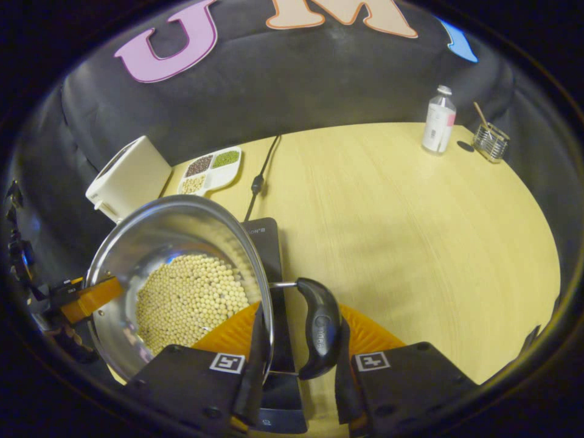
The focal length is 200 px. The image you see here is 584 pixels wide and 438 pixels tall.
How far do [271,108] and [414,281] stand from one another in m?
0.49

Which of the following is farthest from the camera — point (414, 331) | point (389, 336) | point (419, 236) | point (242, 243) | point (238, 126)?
point (238, 126)

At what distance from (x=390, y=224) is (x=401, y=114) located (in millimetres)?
407

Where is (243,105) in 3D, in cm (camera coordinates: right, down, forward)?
(-11.6, -30.6, 38.1)

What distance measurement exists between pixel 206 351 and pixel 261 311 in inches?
2.16

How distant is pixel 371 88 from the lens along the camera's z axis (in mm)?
347

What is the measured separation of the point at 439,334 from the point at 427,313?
0.135 feet

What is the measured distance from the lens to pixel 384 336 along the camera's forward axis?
3.19 inches

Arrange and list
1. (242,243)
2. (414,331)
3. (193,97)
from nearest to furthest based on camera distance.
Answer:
(242,243)
(414,331)
(193,97)

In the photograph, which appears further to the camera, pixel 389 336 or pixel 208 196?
pixel 208 196

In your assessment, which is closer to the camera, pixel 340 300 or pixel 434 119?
pixel 340 300

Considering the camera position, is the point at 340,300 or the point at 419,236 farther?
the point at 419,236

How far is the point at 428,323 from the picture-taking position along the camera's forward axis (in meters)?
0.16

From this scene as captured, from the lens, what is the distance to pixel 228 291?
18.8cm

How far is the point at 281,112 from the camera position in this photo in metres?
0.42

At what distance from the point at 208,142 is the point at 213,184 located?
7.26 inches

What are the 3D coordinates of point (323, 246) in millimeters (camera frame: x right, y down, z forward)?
(45, 43, 269)

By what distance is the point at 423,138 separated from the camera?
13.39 inches

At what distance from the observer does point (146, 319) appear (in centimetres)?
17.6

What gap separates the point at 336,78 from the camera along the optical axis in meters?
0.33

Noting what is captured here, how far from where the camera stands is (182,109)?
0.34 m

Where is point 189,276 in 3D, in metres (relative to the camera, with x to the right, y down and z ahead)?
(-0.125, 0.078, 0.205)

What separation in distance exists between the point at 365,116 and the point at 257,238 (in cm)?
45.9
